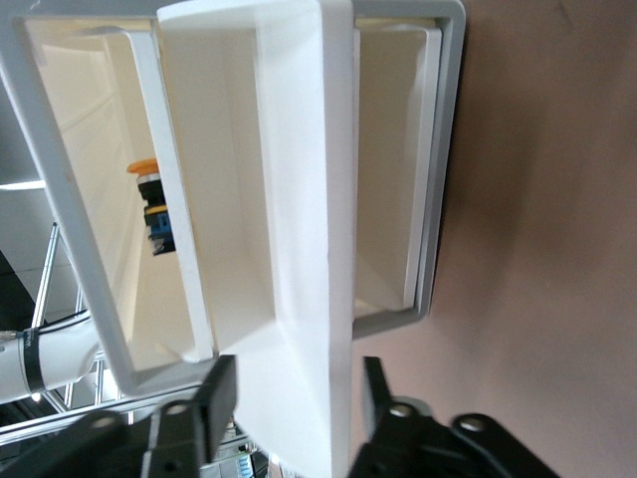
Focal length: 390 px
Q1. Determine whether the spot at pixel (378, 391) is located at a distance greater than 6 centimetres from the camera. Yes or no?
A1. yes

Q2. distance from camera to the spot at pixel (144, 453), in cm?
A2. It's roughly 10.4 centimetres from the lens.

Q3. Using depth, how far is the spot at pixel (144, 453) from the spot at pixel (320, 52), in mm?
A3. Best guess: 140 millimetres.

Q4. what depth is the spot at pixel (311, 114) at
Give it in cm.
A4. Maybe 16.4 centimetres.

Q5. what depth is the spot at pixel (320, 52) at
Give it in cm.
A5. The spot at pixel (320, 52) sits about 14.0 centimetres away.

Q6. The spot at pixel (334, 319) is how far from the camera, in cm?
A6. 18.2 centimetres, roughly.

